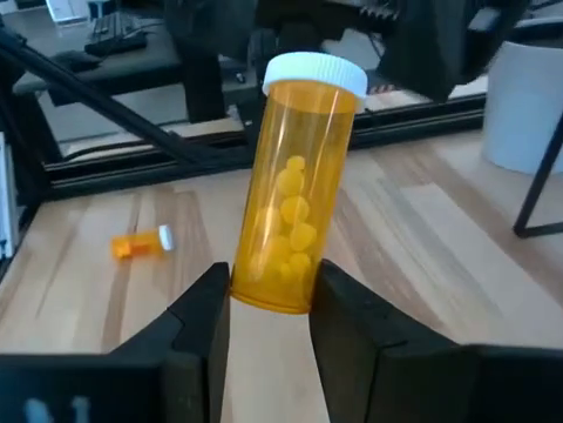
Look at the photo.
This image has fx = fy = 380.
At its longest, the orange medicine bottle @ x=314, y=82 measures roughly 65mm.
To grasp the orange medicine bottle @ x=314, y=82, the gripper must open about 22mm.
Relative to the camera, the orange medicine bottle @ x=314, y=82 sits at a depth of 95mm.
